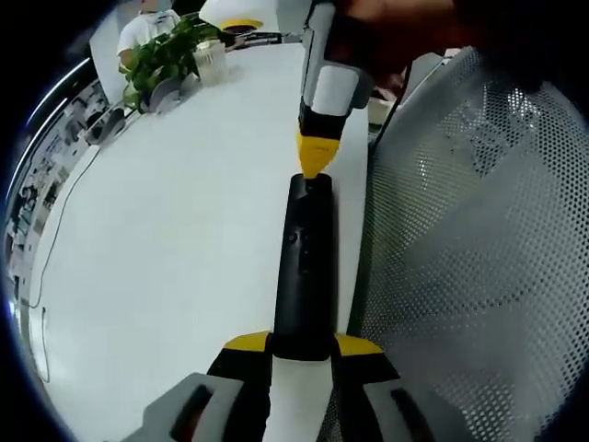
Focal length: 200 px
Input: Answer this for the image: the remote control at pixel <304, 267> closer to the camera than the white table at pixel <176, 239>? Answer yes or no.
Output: Yes.
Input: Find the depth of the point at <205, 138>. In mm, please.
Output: 232 millimeters.
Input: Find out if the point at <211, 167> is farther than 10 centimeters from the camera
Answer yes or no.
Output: Yes.
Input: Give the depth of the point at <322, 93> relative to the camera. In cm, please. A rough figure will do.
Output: 8 centimeters.
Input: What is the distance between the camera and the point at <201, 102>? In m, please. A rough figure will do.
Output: 0.31 meters.
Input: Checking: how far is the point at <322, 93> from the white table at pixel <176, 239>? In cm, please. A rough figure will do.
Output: 17 centimeters.
